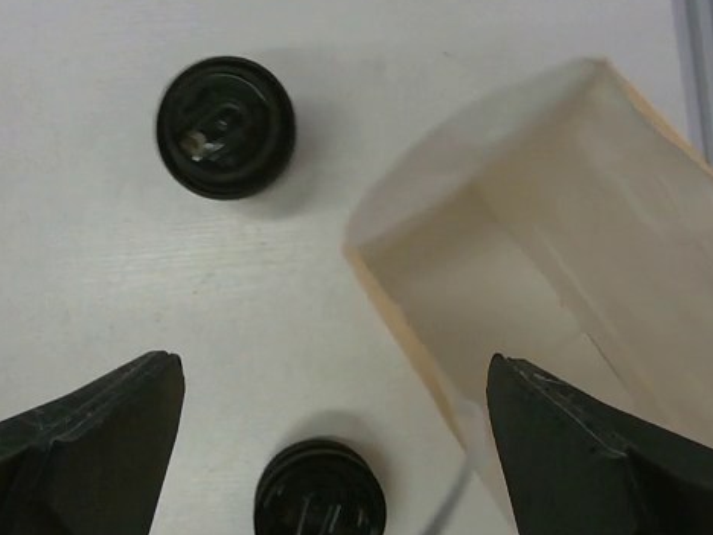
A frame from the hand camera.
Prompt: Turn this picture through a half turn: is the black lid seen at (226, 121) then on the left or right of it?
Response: right

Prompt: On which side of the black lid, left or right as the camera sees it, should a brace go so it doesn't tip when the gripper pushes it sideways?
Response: left

